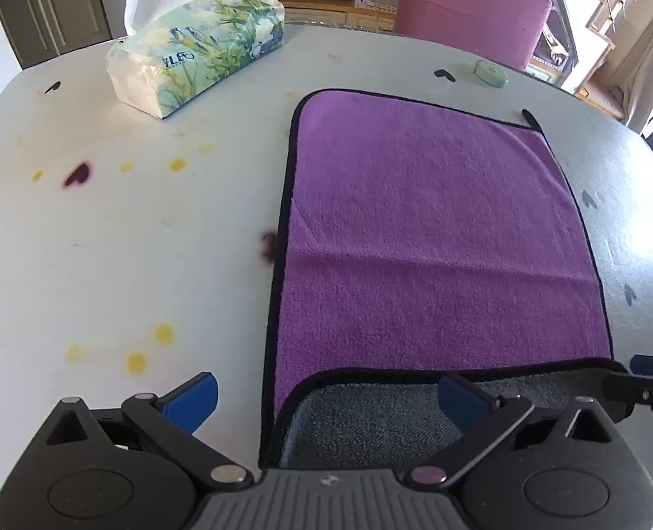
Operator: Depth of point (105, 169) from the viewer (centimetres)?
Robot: 24.0 cm
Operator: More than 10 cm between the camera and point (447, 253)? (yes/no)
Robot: yes
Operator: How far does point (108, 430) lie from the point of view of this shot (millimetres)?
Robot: 77 mm
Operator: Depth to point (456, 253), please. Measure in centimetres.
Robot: 23.4 cm
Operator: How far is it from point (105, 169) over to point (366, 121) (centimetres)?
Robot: 23.4 cm
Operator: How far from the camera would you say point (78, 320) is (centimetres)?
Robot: 18.5 cm
